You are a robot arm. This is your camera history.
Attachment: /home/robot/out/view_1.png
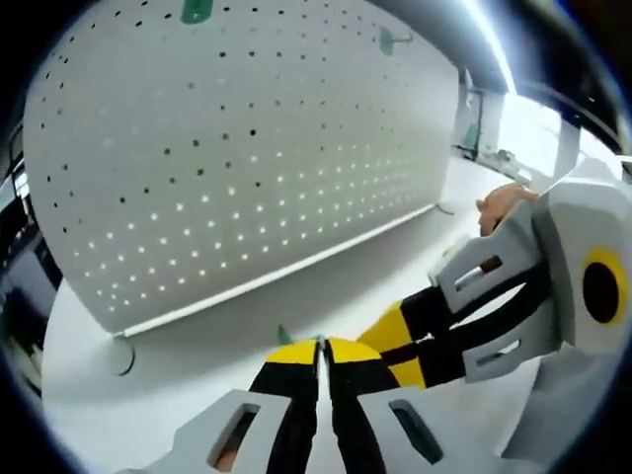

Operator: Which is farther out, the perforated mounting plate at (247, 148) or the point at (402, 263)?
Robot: the point at (402, 263)
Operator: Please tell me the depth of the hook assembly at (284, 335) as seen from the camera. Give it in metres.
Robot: ~0.19 metres
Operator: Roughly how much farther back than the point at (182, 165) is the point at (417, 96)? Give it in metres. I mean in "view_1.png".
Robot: ~0.12 metres
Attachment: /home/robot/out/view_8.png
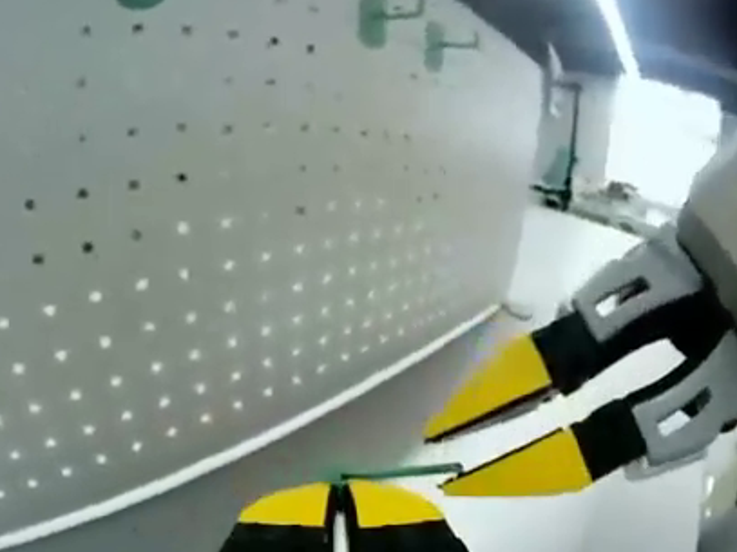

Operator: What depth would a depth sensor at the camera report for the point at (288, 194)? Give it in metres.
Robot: ~0.23 metres
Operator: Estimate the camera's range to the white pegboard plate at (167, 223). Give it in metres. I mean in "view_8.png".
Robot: ~0.17 metres
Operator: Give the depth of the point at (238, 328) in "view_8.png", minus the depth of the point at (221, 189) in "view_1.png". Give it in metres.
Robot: 0.05 metres
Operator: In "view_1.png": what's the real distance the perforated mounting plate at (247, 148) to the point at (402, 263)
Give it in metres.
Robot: ~0.26 metres
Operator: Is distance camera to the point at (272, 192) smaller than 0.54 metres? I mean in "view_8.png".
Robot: yes
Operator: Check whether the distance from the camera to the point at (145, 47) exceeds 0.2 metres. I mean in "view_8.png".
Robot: no
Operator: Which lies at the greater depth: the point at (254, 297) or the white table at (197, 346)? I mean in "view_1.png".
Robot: the point at (254, 297)
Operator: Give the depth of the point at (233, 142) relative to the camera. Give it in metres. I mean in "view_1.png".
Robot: ~0.16 metres
